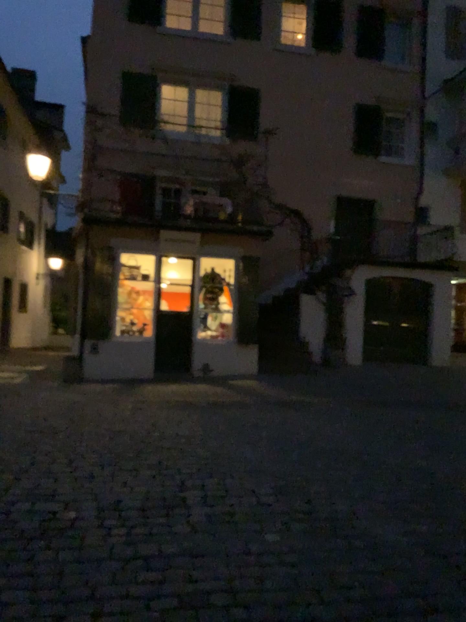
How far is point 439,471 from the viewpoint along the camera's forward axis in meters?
4.26

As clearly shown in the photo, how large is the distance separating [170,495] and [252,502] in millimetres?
574

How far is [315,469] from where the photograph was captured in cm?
422

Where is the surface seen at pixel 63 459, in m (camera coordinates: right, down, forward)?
(-1.43, 1.31, 4.40)

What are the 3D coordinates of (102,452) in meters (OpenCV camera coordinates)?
(-1.16, 1.31, 4.64)

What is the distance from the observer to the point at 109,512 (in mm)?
3266

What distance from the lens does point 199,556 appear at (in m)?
2.74

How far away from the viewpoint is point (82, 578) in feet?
8.17

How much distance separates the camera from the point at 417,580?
8.40 ft

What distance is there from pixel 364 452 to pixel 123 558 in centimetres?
270

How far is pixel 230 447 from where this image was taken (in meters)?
4.83

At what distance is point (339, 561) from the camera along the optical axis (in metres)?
2.73

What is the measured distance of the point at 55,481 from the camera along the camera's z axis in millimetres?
3857

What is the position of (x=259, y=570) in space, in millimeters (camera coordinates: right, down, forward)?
(139, 1335, 2613)
